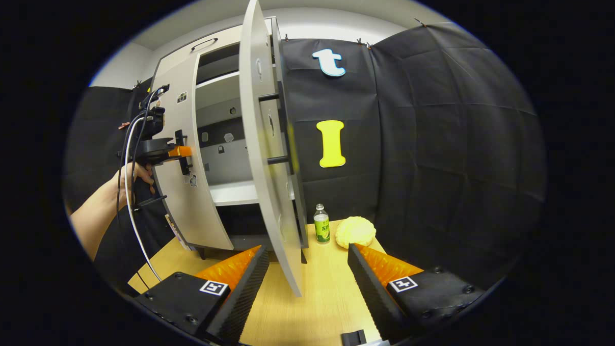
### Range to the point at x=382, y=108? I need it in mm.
roughly 630 mm

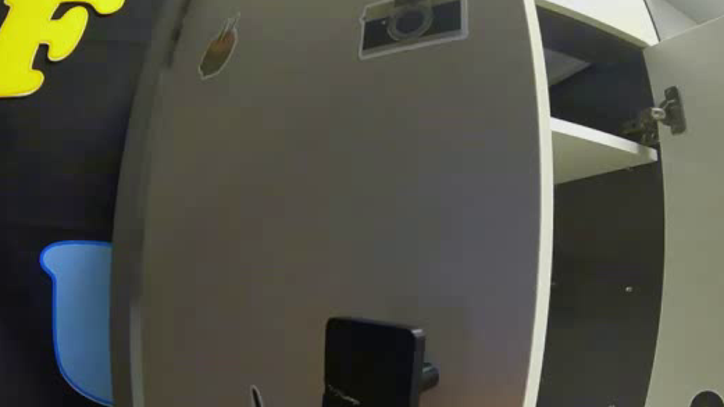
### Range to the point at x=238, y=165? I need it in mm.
roughly 174 mm

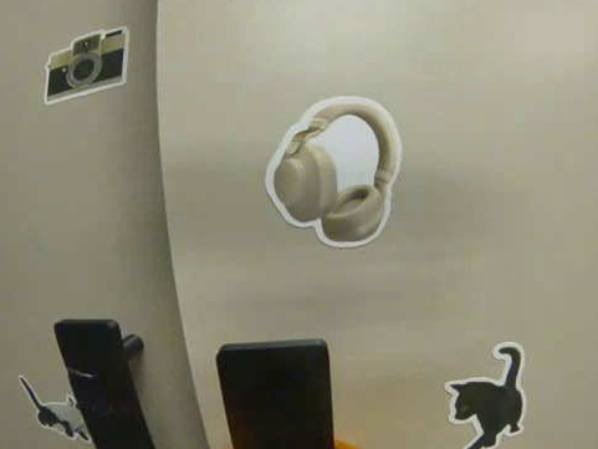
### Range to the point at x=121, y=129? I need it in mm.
roughly 182 mm

